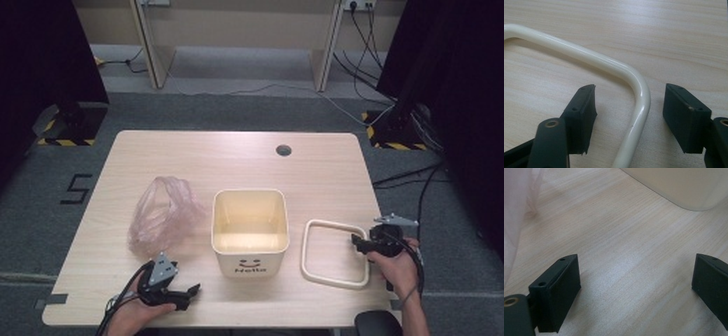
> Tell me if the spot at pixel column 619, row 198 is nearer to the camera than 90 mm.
No
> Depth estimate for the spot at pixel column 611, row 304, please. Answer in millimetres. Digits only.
98
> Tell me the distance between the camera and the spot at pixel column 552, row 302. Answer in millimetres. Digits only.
63
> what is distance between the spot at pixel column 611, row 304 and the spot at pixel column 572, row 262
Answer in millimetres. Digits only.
38
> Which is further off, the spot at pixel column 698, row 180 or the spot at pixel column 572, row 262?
spot at pixel column 698, row 180
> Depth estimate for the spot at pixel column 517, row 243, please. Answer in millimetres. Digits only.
125
